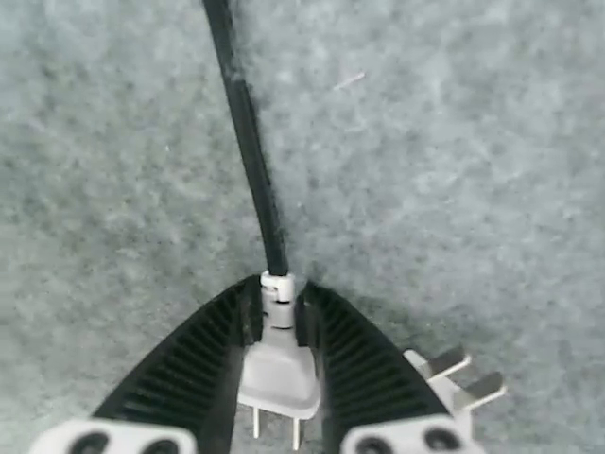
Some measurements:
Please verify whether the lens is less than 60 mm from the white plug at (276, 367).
No.
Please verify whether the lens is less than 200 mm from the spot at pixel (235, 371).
Yes.
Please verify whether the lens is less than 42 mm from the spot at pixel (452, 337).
No.
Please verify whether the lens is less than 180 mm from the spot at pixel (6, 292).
Yes.
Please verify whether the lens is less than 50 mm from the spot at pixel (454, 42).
No.
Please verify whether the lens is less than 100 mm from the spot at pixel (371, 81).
Yes.
